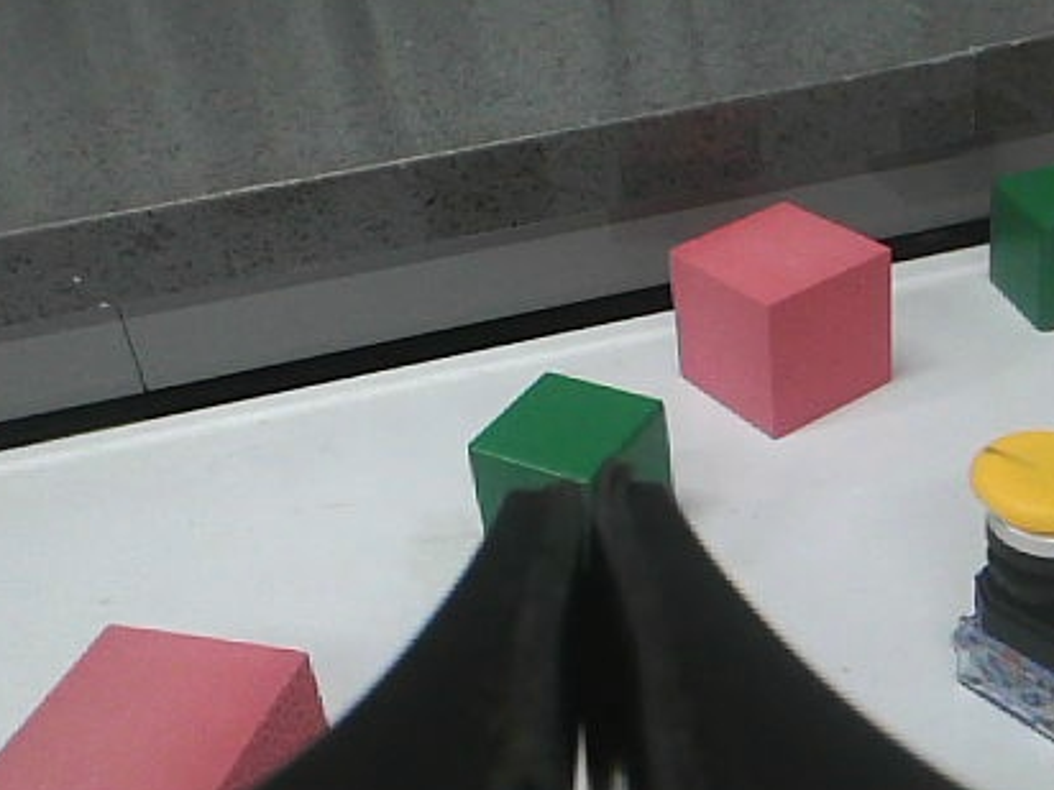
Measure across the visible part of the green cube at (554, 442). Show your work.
True size ≈ 6.5 cm
Endpoints: (469, 463), (663, 416)
Apparent size = √((663 - 469)² + (463 - 416)²) = 200 px
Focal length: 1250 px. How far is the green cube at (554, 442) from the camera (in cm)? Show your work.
Depth = focal length · true size / apparent size = 1250 · 6.5 / 200 = 40.6 cm
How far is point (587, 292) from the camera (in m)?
0.561
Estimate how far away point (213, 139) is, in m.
0.553
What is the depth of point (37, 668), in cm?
41.7
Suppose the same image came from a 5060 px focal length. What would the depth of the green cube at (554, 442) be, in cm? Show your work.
Depth = focal length · true size / apparent size = 5060 · 6.5 / 200 = 164.4 cm
